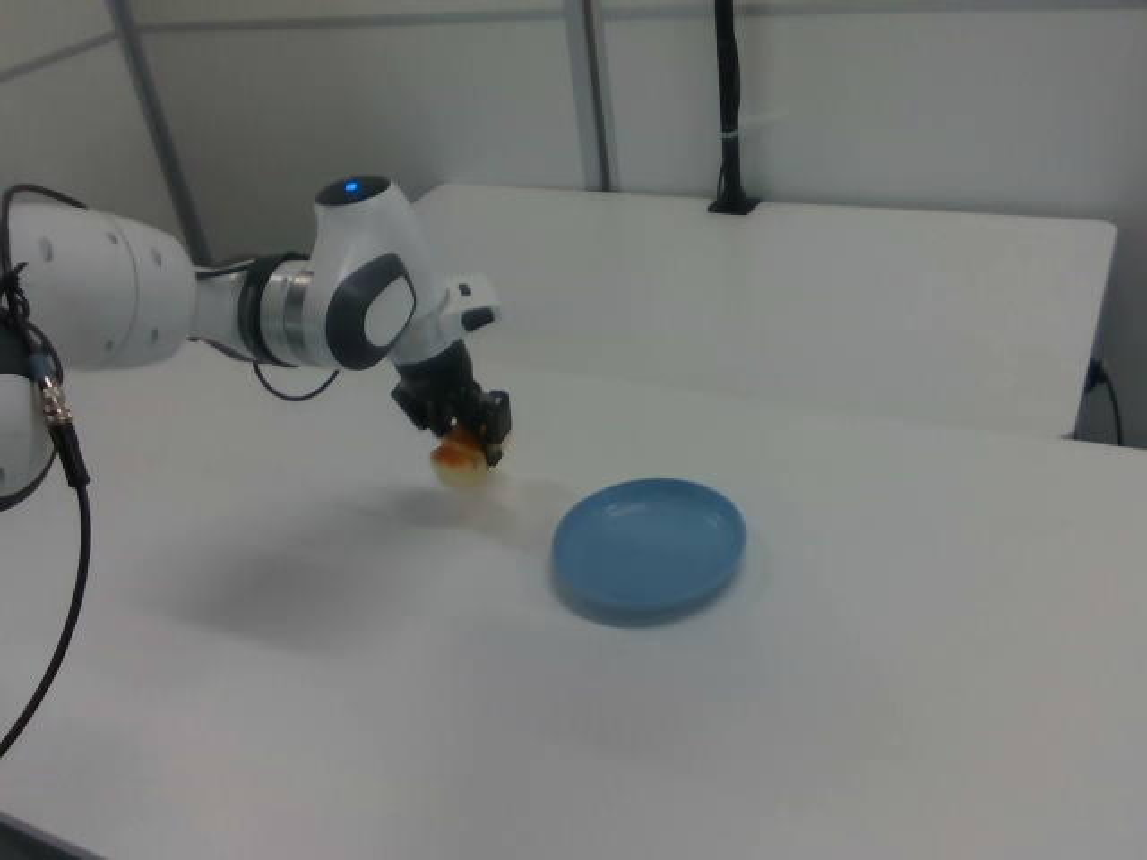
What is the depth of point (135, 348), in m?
0.737
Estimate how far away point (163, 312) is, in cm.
74.1
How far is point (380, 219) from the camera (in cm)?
96.2
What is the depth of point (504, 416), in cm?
113.8
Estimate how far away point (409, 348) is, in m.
1.051
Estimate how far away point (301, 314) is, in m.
0.932
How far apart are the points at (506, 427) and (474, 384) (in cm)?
6.3
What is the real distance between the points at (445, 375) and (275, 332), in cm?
19.4
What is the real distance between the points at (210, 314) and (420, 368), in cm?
21.4
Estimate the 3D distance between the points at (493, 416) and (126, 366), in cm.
43.4
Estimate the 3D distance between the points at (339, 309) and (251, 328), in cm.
9.6
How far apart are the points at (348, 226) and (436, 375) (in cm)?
19.3
